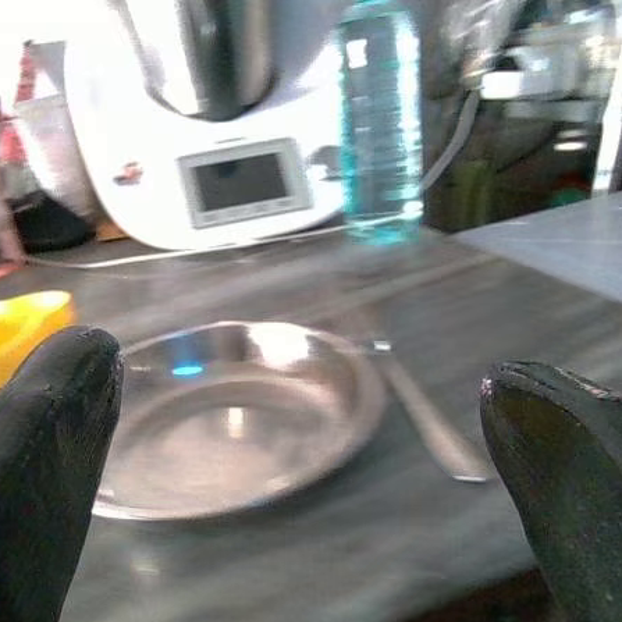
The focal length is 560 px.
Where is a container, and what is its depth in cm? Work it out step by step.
Pixel: (379, 41)
Edges: (342, 122), (419, 120)
Apparent size = √((419 - 342)² + (122 - 120)²) = 77 px
Actual size ≈ 7.0 cm
Distance from the camera = focal length · actual size / apparent size = 560 · 7.0 / 77 = 50.9 cm
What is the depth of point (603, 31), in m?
0.590
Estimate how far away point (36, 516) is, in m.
0.066
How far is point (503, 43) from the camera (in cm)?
69.7
